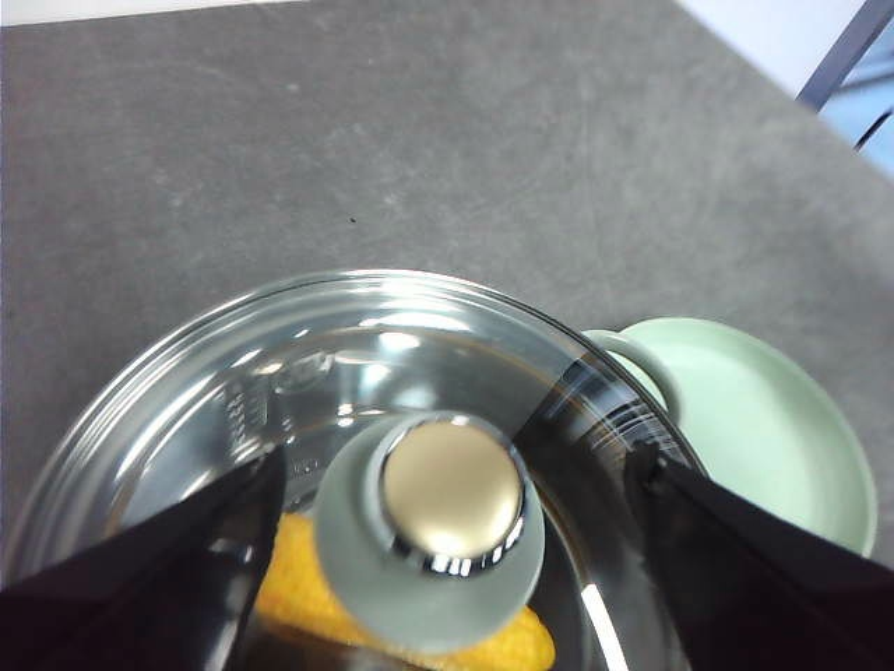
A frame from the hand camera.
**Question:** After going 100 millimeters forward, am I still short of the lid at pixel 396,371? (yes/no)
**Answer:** yes

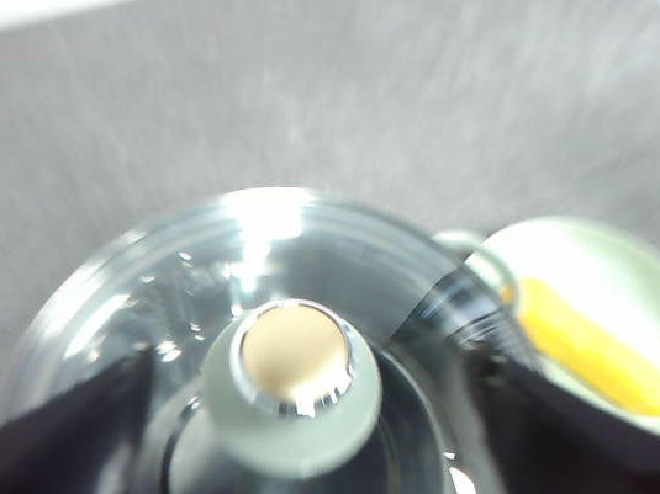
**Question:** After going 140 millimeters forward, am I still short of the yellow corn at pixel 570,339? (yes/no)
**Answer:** yes

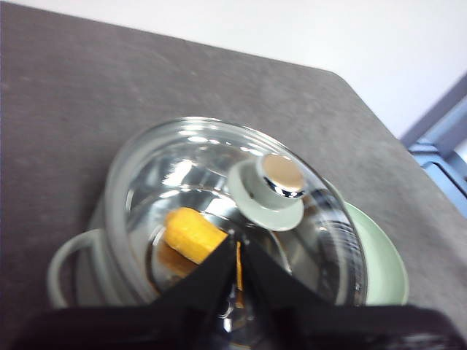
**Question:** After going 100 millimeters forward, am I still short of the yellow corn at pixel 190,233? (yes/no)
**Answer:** yes

